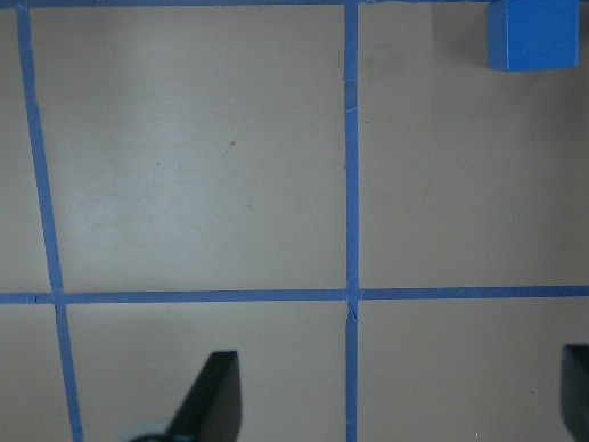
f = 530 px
What's the remaining forward stroke to the blue block located at column 533, row 30? Tell me briefly.
=> Estimated 8.1 in.
side-to-side offset of the blue block located at column 533, row 30 from fingertips
Tell me briefly.
=> 4.1 in to the right, approximately.
you need to point at the blue block located at column 533, row 30 - up or down in your camera picture? Tell me briefly.
=> Up, in its own frame.
